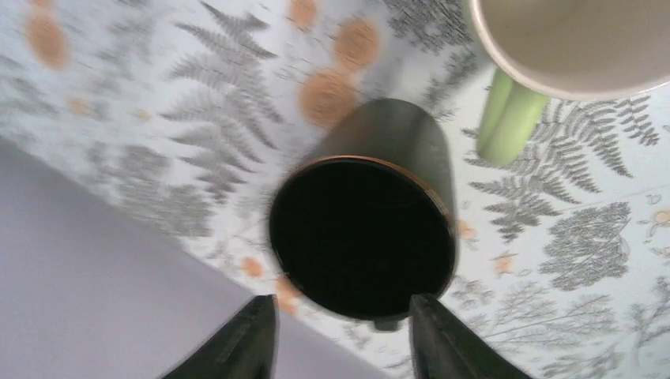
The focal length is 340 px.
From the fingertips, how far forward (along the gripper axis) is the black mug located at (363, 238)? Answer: 9.9cm
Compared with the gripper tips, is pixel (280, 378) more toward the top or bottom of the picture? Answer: bottom
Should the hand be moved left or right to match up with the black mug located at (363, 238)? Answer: right
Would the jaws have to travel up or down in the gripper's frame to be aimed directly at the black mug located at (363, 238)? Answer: down
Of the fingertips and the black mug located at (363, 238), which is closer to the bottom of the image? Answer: the fingertips
